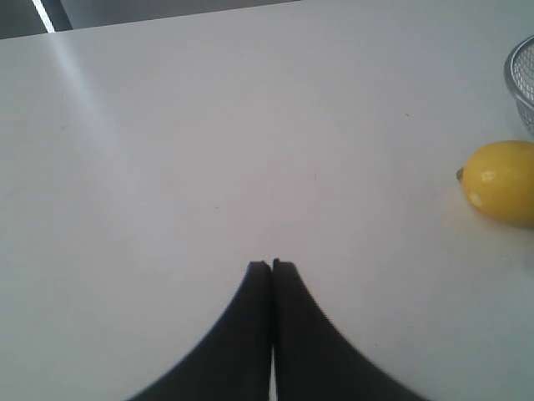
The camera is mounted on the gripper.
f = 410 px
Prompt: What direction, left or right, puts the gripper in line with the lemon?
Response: right

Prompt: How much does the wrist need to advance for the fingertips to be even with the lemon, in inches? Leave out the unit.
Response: 5.8

